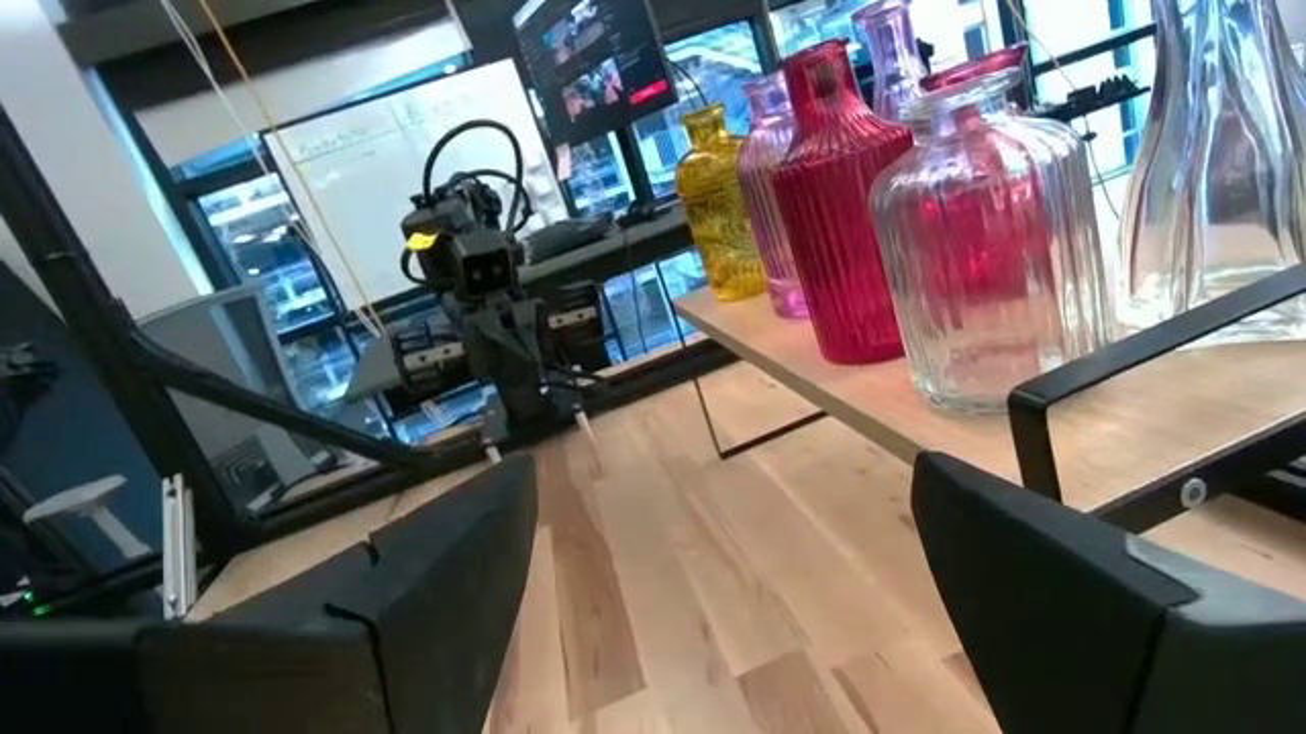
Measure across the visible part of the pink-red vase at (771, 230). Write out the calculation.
Physical size: about 13.5 cm
Endpoints: (761, 79), (778, 313)
Size in the image = sqrt((778 - 761)^2 + (313 - 79)^2) = 235 px
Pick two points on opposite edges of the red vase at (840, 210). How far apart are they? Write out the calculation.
Physical size: about 12.5 cm
Endpoints: (834, 362), (847, 58)
Size in the image = sqrt((847 - 834)^2 + (362 - 58)^2) = 304 px
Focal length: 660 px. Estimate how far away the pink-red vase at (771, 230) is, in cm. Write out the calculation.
Depth = focal length * physical size / size in the image = 660 * 13.5 / 235 = 37.9 cm
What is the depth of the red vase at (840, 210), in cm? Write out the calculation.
Depth = focal length * physical size / size in the image = 660 * 12.5 / 304 = 27.1 cm
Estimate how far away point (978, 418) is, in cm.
21.2
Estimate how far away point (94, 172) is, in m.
2.94
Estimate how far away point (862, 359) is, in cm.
28.5
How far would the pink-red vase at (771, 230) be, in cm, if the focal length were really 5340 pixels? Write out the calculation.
Depth = focal length * physical size / size in the image = 5340 * 13.5 / 235 = 306.8 cm
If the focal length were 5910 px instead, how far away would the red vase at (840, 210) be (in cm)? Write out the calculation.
Depth = focal length * physical size / size in the image = 5910 * 12.5 / 304 = 243.0 cm
